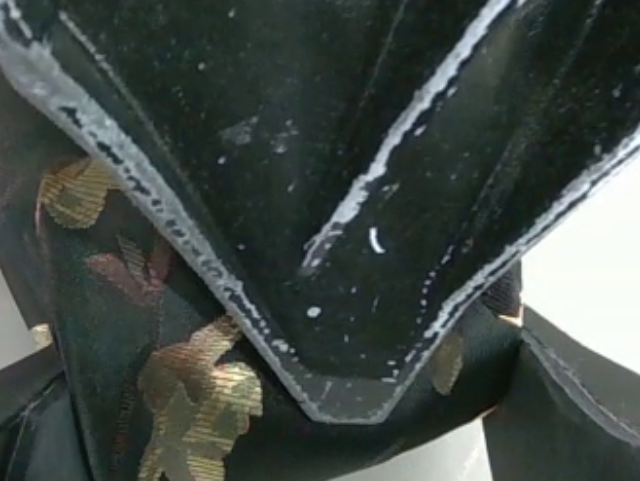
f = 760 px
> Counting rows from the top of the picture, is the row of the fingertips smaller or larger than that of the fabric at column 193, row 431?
Smaller
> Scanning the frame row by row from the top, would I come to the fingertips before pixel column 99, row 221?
No
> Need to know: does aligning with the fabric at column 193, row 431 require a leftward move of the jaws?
Yes
